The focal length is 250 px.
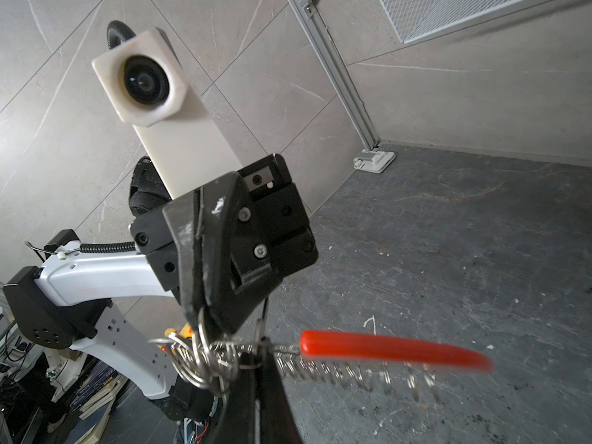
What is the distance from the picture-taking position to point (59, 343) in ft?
0.96

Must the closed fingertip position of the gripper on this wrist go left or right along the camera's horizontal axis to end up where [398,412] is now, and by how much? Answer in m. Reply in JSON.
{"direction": "right", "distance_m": 0.148}

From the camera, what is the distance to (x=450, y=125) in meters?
0.59

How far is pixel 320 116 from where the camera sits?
759 mm

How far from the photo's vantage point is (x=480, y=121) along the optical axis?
1.755 ft

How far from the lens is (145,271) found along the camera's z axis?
244 mm

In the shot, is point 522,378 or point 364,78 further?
point 364,78

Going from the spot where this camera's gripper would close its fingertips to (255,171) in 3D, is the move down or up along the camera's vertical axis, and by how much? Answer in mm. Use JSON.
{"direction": "up", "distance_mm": 80}

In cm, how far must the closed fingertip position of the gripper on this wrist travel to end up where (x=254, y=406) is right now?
2.7

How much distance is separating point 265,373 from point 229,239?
48 mm

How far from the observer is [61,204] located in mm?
537

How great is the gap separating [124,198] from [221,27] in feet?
1.54

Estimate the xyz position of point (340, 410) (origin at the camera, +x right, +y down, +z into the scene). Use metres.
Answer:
(0.065, 0.272, 0.396)

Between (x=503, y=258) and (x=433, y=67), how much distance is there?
0.35 metres

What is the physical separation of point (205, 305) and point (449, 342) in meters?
0.41

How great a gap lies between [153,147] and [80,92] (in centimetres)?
60.4

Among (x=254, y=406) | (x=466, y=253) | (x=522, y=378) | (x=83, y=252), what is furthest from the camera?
(x=466, y=253)

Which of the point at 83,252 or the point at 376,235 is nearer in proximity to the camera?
the point at 83,252

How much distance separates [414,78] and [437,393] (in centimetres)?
54.5

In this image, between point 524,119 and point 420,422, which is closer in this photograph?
point 420,422

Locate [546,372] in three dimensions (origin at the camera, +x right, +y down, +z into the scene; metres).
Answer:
(0.273, 0.155, 0.320)

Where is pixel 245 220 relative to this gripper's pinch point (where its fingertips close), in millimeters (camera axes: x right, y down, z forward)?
(-14, -52, 34)

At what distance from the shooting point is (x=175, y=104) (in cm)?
11.1

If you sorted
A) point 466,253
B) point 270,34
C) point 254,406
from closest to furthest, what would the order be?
point 254,406
point 466,253
point 270,34

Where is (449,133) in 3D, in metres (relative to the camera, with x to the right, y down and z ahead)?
(0.334, -0.183, 0.609)

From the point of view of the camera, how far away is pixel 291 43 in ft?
2.18

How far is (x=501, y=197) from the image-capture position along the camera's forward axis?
476 millimetres
